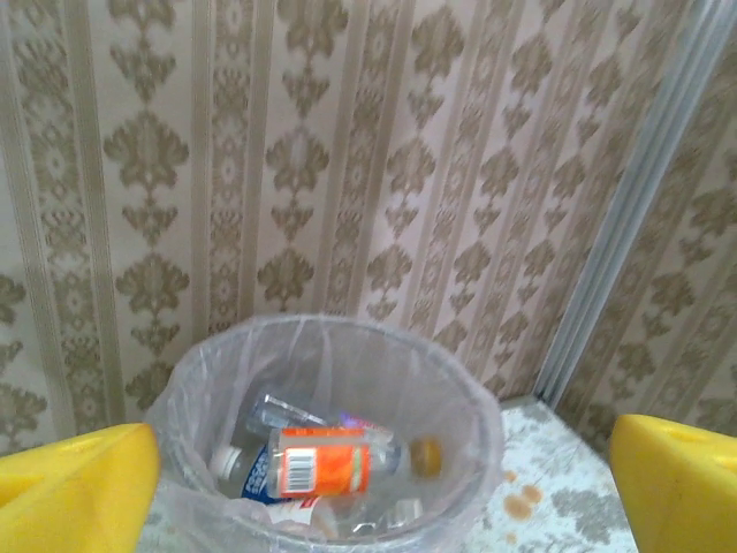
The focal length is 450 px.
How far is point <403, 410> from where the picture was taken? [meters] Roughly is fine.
0.47 metres.
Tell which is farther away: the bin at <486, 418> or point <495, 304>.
Point <495, 304>.
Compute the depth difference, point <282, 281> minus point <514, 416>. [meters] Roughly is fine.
-0.29 metres.
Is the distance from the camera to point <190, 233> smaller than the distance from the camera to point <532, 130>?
Yes.
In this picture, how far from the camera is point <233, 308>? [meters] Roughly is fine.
0.52 metres.
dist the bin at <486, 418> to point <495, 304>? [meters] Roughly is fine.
0.38 metres.
